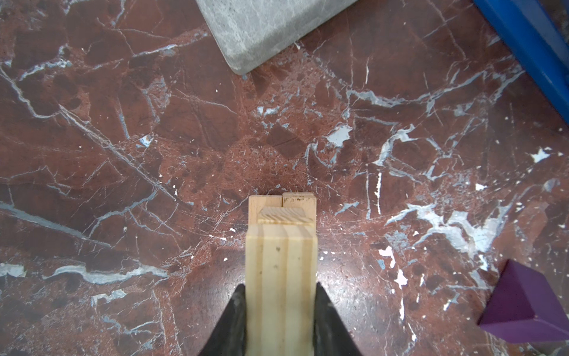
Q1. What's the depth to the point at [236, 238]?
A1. The depth is 0.18 m.

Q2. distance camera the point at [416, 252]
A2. I'd say 0.17 m.

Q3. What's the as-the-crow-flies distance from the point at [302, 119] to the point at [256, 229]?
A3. Just about 0.11 m.

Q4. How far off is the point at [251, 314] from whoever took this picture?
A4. Estimated at 0.08 m.

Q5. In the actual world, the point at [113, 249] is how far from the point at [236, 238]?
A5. Somewhere around 0.12 m.

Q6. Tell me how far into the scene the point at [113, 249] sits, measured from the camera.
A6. Somewhere near 0.19 m.

